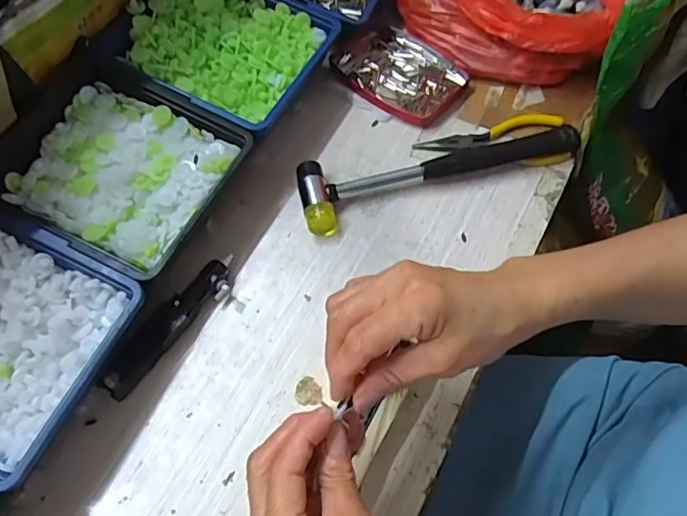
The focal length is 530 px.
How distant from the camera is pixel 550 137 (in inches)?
17.40

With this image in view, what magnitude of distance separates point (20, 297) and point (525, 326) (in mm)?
325

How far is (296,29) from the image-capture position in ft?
1.551

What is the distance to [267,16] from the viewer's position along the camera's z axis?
1.553 ft

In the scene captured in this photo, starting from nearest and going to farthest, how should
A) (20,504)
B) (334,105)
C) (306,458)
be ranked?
(306,458) < (20,504) < (334,105)

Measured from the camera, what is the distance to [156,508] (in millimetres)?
346

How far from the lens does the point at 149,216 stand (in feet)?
1.326

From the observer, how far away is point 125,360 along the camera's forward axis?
0.372m

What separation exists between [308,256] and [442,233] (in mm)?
110

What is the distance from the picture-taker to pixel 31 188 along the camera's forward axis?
1.312ft

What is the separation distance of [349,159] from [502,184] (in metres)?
0.133

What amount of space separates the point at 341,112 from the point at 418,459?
31.1 centimetres

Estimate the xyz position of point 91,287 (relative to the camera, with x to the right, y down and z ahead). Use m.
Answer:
(-0.172, 0.020, 0.360)

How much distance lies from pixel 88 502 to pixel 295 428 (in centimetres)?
17.9

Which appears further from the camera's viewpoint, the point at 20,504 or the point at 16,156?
the point at 16,156

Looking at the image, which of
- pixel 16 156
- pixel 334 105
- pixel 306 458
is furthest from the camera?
pixel 334 105

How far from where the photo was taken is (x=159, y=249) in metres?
0.395

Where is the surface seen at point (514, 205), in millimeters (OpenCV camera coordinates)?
(140, -43, 434)

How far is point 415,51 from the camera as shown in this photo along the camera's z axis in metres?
0.514

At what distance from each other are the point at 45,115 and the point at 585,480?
19.99 inches

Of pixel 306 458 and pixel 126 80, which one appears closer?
pixel 306 458

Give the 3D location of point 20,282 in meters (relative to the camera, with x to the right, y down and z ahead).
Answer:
(-0.221, 0.016, 0.359)

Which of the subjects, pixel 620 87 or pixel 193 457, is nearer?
pixel 193 457
